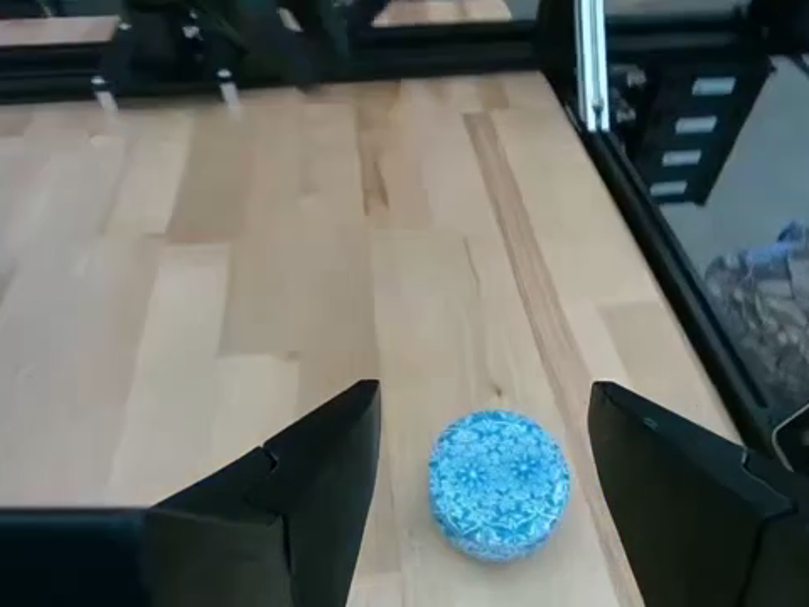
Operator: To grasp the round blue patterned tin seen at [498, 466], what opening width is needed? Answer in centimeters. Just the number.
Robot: 6.0
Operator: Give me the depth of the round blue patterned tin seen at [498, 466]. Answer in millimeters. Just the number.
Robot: 242
